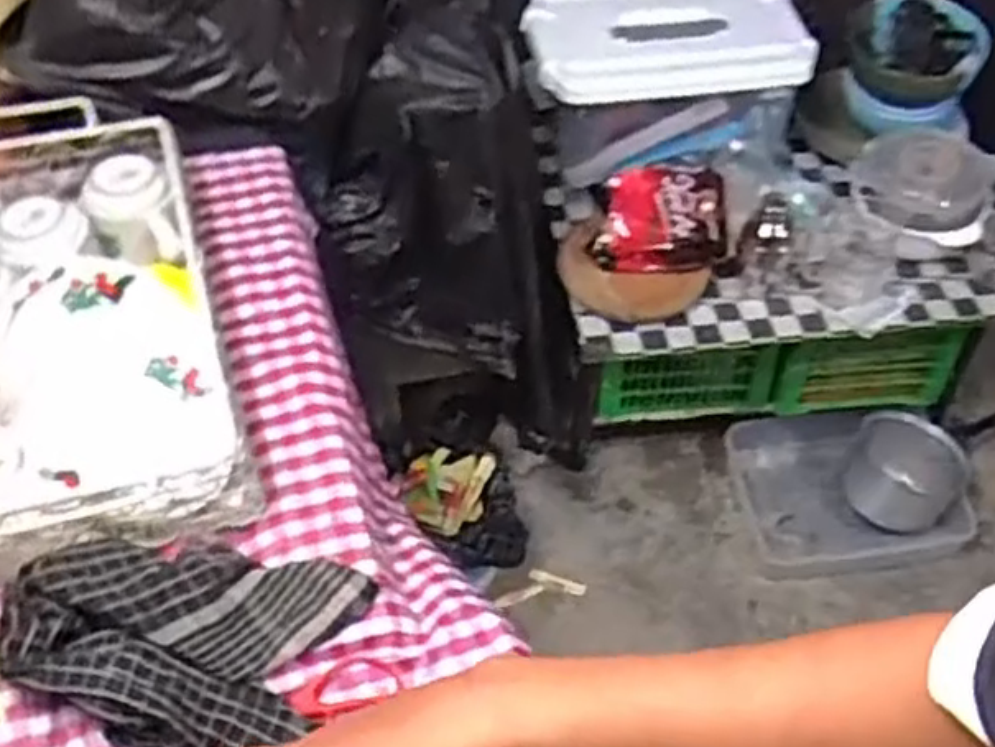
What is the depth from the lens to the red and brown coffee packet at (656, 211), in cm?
150.3
